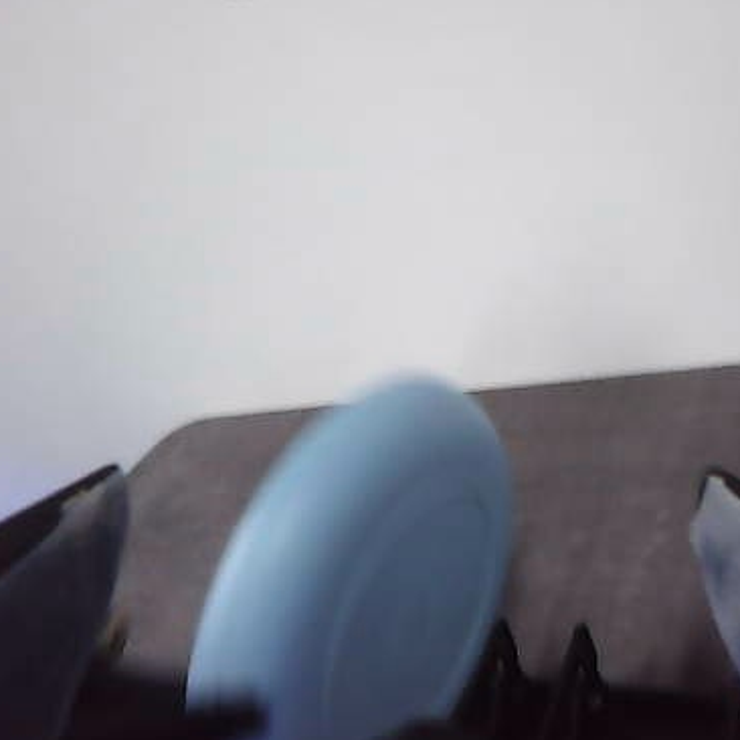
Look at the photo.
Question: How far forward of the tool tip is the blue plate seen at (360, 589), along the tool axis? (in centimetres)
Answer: 12 centimetres

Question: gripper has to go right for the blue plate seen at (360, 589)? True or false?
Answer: False

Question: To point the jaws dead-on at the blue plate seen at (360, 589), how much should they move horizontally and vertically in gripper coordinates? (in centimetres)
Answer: 2 centimetres to the left / 11 centimetres down

